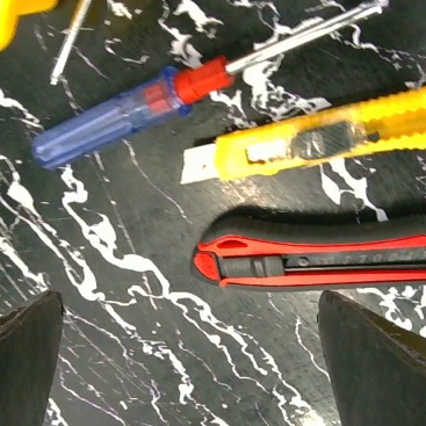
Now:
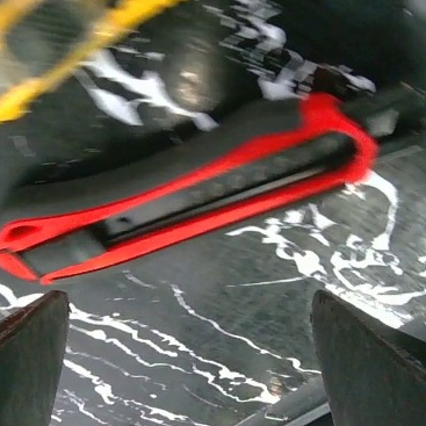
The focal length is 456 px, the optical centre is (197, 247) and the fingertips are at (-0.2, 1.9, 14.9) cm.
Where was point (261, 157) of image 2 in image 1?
[418, 247]
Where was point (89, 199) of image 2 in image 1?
[294, 238]
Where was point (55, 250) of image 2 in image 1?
[247, 263]
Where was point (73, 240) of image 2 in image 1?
[266, 261]
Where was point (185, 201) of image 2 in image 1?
[352, 259]
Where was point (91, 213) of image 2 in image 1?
[290, 247]
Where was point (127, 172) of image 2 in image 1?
[322, 229]
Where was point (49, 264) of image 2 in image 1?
[235, 271]
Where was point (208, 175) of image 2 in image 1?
[381, 247]
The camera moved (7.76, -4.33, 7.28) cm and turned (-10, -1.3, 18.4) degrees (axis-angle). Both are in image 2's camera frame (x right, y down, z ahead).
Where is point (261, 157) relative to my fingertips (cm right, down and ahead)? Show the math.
Same point in image 1: (418, 247)
Lens distortion: small
With the camera's turn undone = (418, 247) rotated by (10, 1.3, -18.4) degrees = (413, 92)
Parallax in x = 413 − 261 = 152 px
Pixels from centre = 413 − 197 = 216 px
Depth = (focal length × move right − pixels from centre × move ahead) ÷ parallax = (456 × 7.76 − 216 × 7.28) ÷ 152 = (3538.56 − 1572.48) ÷ 152 = 1966.08 ÷ 152 = 12.9 cm
Right of the camera = (x − centre x) × depth ÷ focal length = (261 − 197) × 12.9 ÷ 456 = 1.8 cm
Down from the camera = (y − centre y) × depth ÷ focal length = (157 − 247) × 12.9 ÷ 456 = -2.5 cm
Offset = (right, down, depth) − fingertips = (1.8, -2.5, 12.9) − (-0.2, 1.9, 14.9) = (2.0, -4.4, -2.0) cm
Between the fingers? no
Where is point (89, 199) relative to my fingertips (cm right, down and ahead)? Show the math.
Same point in image 1: (294, 238)
Lens distortion: small
With the camera's turn undone = (294, 238) rotated by (10, 1.3, -18.4) degrees = (286, 125)
Parallax in x = 286 − 89 = 197 px
Pixels from centre = 286 − 197 = 89 px
Depth = (focal length × move right − pixels from centre × move ahead) ÷ parallax = (456 × 7.76 − 89 × 7.28) ÷ 197 = (3538.56 − 647.92) ÷ 197 = 2890.64 ÷ 197 = 14.7 cm
Right of the camera = (x − centre x) × depth ÷ focal length = (89 − 197) × 14.7 ÷ 456 = -3.5 cm
Down from the camera = (y − centre y) × depth ÷ focal length = (199 − 247) × 14.7 ÷ 456 = -1.5 cm
Offset = (right, down, depth) − fingertips = (-3.5, -1.5, 14.7) − (-0.2, 1.9, 14.9) = (-3.3, -3.4, -0.2) cm
Between the fingers? no
